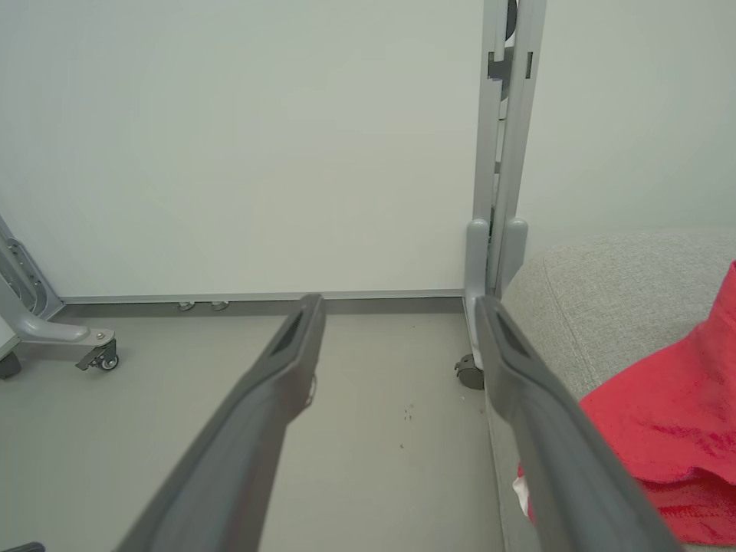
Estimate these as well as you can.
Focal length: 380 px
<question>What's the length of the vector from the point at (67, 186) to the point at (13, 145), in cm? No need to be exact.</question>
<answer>11 cm</answer>
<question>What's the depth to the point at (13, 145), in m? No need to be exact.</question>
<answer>0.72 m</answer>
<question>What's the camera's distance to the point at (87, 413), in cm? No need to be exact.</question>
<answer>72 cm</answer>
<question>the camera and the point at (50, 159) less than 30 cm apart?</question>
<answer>no</answer>
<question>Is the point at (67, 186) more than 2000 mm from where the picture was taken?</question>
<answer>no</answer>
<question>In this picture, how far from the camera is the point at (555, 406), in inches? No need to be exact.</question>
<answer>3 in</answer>
